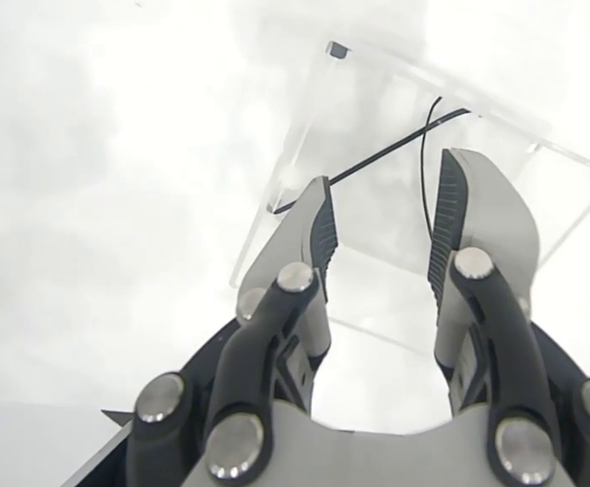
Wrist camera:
| the surface at (306, 245) depth from viewpoint | 4.0 inches |
| the surface at (339, 361) depth | 9.0 inches |
| the surface at (114, 240) camera range | 8.1 inches |
| spatial distance the surface at (63, 353) to the surface at (299, 139) | 7.7 inches |
| the surface at (471, 174) camera distance | 3.7 inches |
| closer to camera (the surface at (63, 353) vs the surface at (299, 139)) | the surface at (299, 139) |
| the surface at (545, 419) z-depth | 2.3 inches |
| range the surface at (114, 240) to the surface at (306, 245) | 5.3 inches |
